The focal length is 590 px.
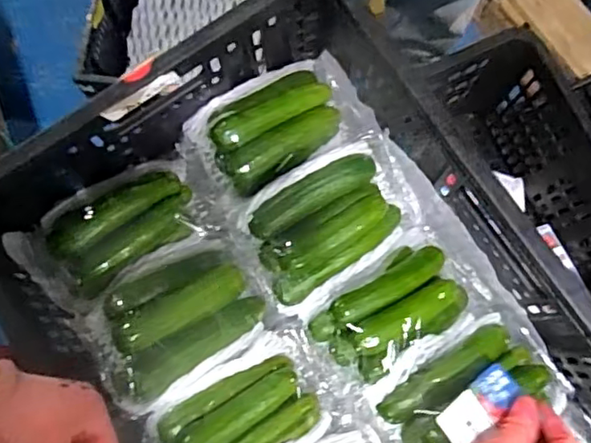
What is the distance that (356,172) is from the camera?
1.889 feet

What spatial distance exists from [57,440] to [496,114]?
2.719 ft

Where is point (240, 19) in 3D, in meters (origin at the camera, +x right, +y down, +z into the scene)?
(-0.048, -0.175, 0.515)

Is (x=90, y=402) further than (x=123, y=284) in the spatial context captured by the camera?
No

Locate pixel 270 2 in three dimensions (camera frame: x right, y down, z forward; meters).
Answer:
(-0.022, -0.190, 0.516)

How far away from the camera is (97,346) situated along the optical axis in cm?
56.5

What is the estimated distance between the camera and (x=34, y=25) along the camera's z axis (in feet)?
4.780

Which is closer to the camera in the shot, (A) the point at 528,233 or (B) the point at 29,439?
(B) the point at 29,439

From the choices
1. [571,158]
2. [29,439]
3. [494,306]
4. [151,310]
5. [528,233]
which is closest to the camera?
[29,439]

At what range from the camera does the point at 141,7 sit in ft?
4.421

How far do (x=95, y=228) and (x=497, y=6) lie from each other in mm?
1045

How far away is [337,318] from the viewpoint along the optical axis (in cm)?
55.0

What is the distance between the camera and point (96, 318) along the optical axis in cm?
55.9

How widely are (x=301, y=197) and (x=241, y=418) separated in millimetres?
209

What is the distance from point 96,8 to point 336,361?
931 mm

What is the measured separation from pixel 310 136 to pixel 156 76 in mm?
161

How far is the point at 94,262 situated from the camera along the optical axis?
557 millimetres

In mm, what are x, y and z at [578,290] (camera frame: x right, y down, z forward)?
(221, 54, 462)

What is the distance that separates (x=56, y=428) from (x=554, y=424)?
0.368 m

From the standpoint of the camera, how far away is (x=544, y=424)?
18.57 inches

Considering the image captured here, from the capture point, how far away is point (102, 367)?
1.852ft

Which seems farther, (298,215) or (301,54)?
(301,54)

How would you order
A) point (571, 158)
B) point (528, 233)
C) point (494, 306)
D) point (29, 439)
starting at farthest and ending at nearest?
point (571, 158) > point (494, 306) > point (528, 233) > point (29, 439)
